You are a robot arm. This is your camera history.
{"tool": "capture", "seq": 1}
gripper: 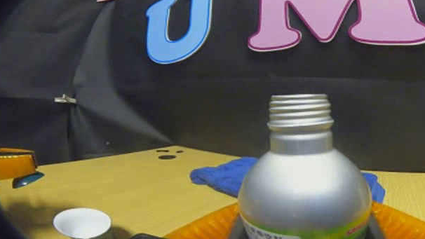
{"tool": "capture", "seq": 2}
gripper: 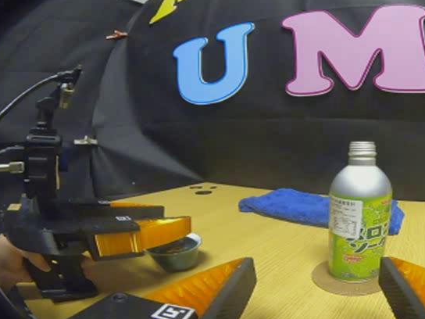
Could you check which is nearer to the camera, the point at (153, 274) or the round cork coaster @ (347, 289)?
the round cork coaster @ (347, 289)
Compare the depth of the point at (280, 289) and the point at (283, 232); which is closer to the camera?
the point at (280, 289)
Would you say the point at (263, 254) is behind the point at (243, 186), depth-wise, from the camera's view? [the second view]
no
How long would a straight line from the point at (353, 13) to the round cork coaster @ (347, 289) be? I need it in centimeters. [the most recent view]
61.1 centimetres
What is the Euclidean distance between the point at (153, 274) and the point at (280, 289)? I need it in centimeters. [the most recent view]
17.2 centimetres
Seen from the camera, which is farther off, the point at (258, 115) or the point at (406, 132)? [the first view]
the point at (258, 115)
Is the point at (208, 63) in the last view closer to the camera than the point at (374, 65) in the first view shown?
no
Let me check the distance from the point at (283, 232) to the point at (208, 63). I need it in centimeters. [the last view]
58.7 centimetres
